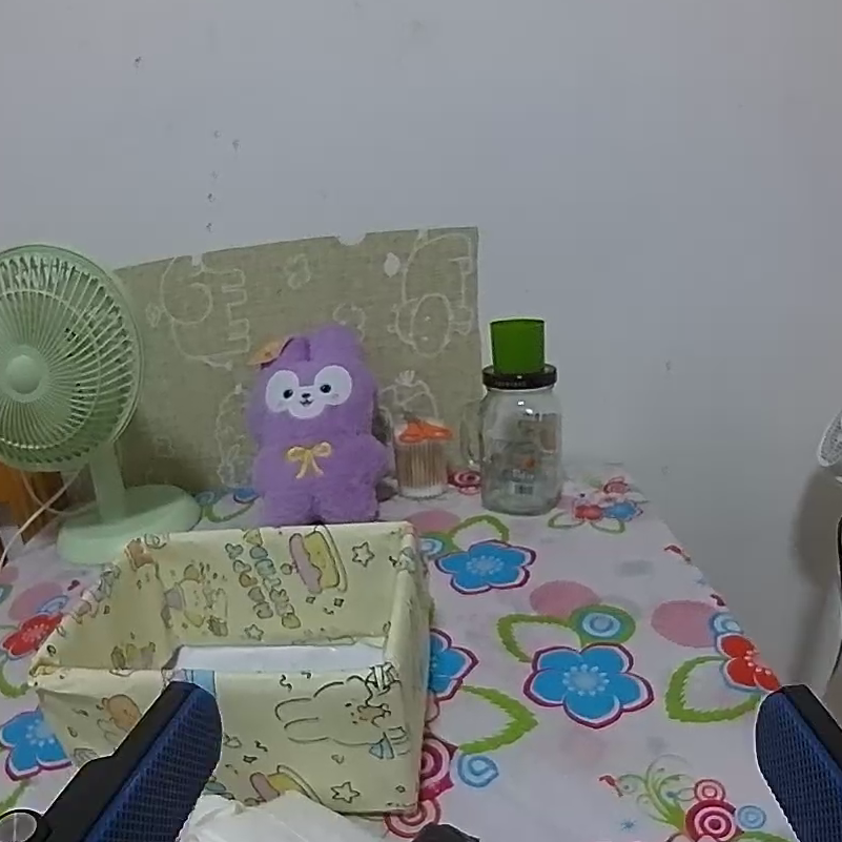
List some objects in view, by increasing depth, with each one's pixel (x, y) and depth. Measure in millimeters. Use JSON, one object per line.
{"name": "colorful cartoon tissue pack", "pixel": [310, 643], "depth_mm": 423}
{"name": "purple plush toy", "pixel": [319, 457], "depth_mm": 614}
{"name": "clear glass jar", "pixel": [513, 436], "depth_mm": 619}
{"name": "small clear plastic container", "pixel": [422, 447], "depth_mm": 666}

